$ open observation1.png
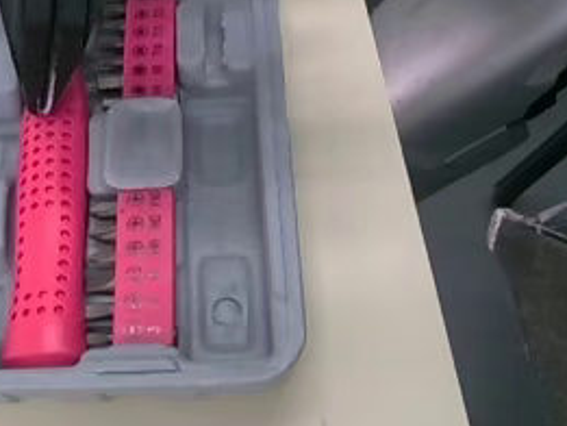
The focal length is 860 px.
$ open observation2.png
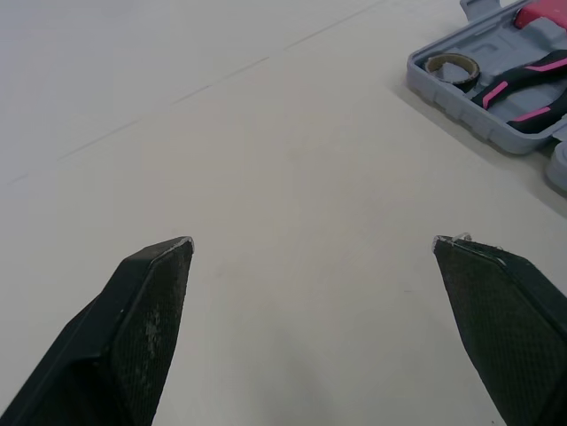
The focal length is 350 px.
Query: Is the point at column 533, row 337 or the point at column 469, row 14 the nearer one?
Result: The point at column 533, row 337
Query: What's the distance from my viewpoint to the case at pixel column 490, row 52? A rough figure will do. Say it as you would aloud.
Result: Twenty-eight centimetres
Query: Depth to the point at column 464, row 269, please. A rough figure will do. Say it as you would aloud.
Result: Eight centimetres
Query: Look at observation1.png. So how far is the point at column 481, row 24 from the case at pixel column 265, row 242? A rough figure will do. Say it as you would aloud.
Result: Twenty-two centimetres
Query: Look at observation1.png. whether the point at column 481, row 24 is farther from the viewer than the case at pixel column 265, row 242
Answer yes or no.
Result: Yes
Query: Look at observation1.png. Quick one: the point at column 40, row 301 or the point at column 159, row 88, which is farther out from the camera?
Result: The point at column 159, row 88
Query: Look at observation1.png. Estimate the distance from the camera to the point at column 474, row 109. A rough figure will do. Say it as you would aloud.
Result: Forty-four centimetres
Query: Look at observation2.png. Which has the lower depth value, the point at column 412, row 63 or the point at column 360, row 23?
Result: The point at column 412, row 63
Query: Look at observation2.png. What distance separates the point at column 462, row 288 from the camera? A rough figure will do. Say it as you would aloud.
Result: Nine centimetres
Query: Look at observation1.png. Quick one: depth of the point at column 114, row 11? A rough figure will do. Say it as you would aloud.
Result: Twenty-seven centimetres
